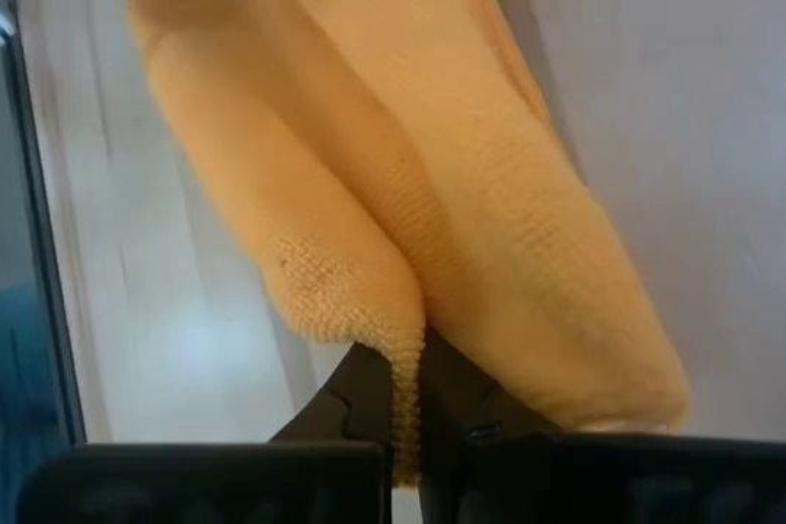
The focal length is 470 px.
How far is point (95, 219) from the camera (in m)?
0.239
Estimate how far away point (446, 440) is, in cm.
6.6
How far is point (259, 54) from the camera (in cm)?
13.9
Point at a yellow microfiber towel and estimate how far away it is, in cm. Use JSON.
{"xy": [355, 111], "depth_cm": 12.8}
